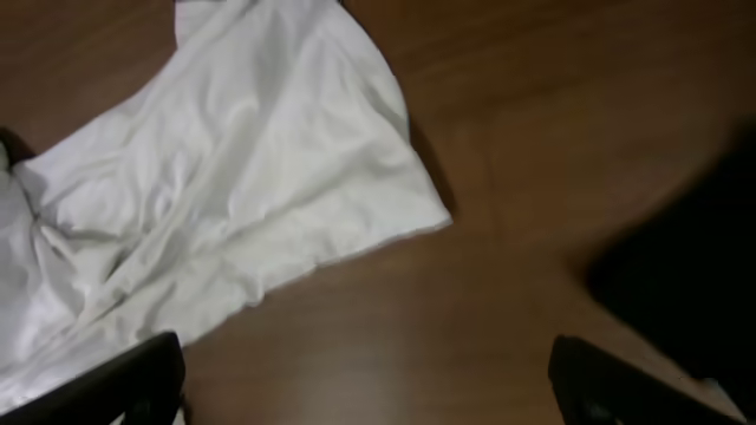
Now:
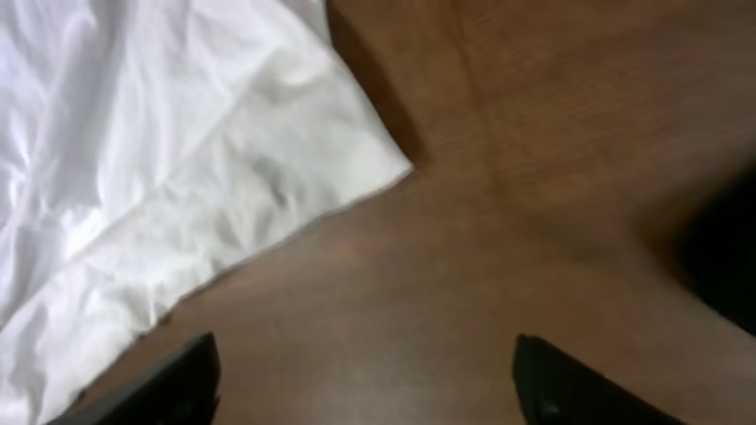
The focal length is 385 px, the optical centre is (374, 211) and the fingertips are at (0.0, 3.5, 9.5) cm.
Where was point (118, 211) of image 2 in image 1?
[243, 223]
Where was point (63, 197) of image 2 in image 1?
[208, 211]
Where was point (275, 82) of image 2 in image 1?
[376, 161]
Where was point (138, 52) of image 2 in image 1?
[276, 125]
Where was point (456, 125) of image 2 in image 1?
[478, 199]
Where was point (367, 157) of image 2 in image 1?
[424, 209]
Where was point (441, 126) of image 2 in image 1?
[470, 198]
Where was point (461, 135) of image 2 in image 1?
[480, 204]
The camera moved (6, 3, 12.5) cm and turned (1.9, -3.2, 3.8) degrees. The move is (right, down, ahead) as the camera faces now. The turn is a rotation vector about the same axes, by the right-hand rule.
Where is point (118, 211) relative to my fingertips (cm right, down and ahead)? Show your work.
In image 1: (243, 223)
Lens distortion: small
Without the rotation = (243, 223) rotated by (-1.9, 3.2, -3.8) degrees = (268, 243)
Parallax in x = 268 - 118 = 150 px
Pixels from centre = 268 - 374 = -106 px
Depth = (focal length * move right - pixels from centre * move ahead) / parallax = (385 * 6 - (-106) * 12.5) / 150 = (2310 - (-1325)) / 150 = 3635 / 150 = 24.2 cm
Right of the camera: about -16.3 cm
Down from the camera: about 0.0 cm
Offset = (right, down, depth) - fingertips = (-16.3, 0.0, 24.2) - (0.0, 3.5, 9.5) = (-16.3, -3.5, 14.7) cm
If I closed now, would that point be between the fingertips? no
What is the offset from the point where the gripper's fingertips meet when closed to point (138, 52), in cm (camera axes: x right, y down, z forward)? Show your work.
In image 1: (276, 125)
Lens distortion: small
Without the rotation = (276, 125) rotated by (-1.9, 3.2, -3.8) degrees = (294, 145)
Parallax in x = 294 - 138 = 156 px
Pixels from centre = 294 - 374 = -80 px
Depth = (focal length * move right - pixels from centre * move ahead) / parallax = (385 * 6 - (-80) * 12.5) / 156 = (2310 - (-1000)) / 156 = 3310 / 156 = 21.2 cm
Right of the camera: about -13.2 cm
Down from the camera: about -8.9 cm
Offset = (right, down, depth) - fingertips = (-13.2, -8.9, 21.2) - (0.0, 3.5, 9.5) = (-13.2, -12.4, 11.7) cm
If I closed now, would that point be between the fingertips? no
